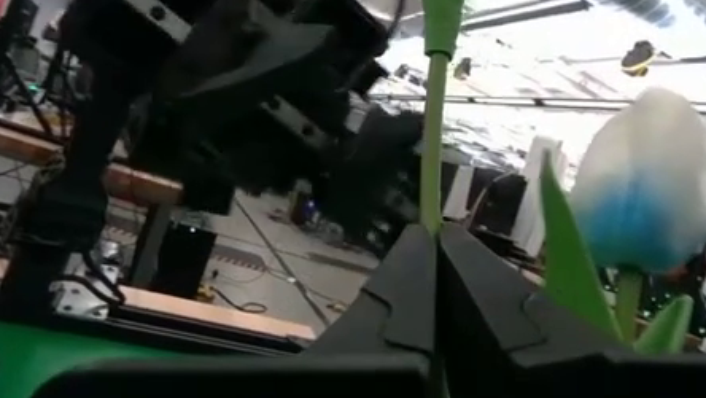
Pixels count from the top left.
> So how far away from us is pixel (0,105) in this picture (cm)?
187
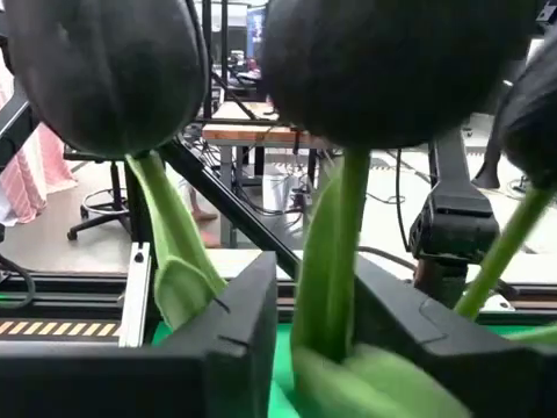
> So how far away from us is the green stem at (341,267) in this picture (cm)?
8
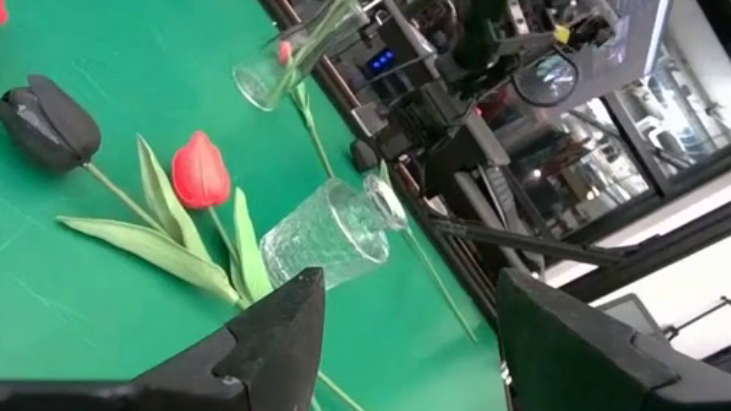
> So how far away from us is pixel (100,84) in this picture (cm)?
30
